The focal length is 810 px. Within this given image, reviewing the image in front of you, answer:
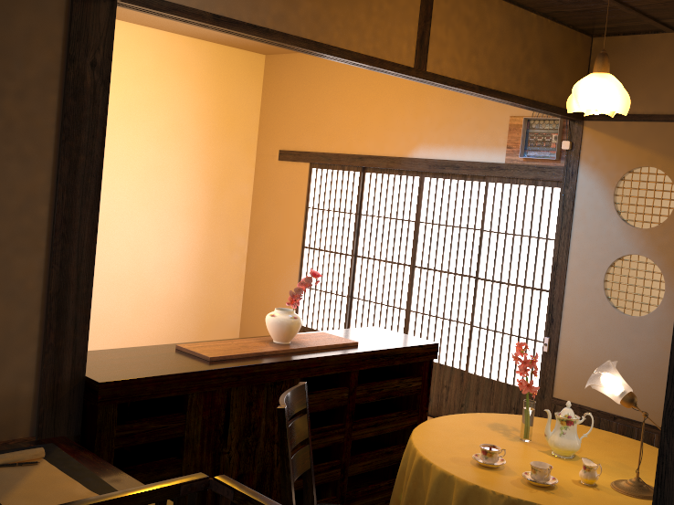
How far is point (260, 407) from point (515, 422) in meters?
1.35

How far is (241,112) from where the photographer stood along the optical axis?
8050mm

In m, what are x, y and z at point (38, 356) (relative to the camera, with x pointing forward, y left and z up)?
(3.04, 1.13, -0.39)

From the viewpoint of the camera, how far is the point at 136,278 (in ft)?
24.4

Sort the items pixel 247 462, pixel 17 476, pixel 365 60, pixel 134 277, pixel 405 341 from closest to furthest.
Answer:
pixel 17 476, pixel 247 462, pixel 365 60, pixel 405 341, pixel 134 277

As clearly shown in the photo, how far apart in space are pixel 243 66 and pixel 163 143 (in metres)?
1.22

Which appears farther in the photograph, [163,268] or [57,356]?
[163,268]

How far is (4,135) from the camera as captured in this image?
9.28ft

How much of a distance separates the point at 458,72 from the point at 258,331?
4.26m

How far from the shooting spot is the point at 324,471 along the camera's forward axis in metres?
4.15

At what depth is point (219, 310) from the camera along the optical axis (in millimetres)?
8183

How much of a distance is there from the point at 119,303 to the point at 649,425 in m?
4.50

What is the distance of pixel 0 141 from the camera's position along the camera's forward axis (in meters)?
2.82

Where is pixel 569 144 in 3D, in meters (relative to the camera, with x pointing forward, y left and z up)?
(5.84, -1.66, 0.77)

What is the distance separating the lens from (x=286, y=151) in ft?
26.0

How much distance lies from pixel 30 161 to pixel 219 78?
5073mm

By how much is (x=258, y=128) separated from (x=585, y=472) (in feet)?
18.4

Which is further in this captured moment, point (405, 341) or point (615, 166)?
point (615, 166)

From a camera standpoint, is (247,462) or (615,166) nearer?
(247,462)

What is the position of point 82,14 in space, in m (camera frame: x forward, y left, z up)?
(2.96, 0.95, 0.89)

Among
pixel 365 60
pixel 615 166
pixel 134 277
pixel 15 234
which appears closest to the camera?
pixel 15 234

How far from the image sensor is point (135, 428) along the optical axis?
3.28 m

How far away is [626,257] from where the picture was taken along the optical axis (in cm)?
679
